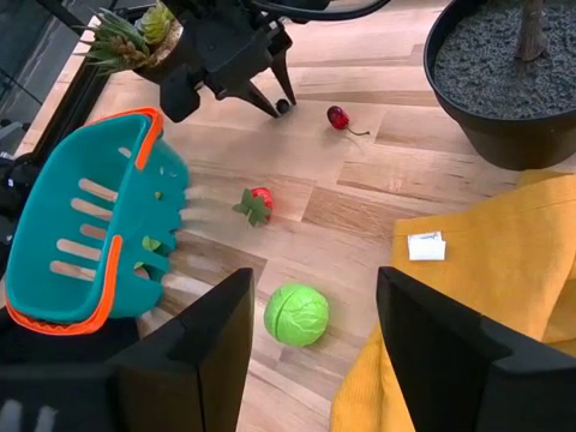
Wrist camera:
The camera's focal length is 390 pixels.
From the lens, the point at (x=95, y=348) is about 423mm away.
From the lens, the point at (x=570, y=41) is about 234mm away.
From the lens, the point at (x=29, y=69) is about 3022mm away.
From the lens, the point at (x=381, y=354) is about 281mm away.
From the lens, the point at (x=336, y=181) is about 373mm away.
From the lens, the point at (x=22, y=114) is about 2944mm away.
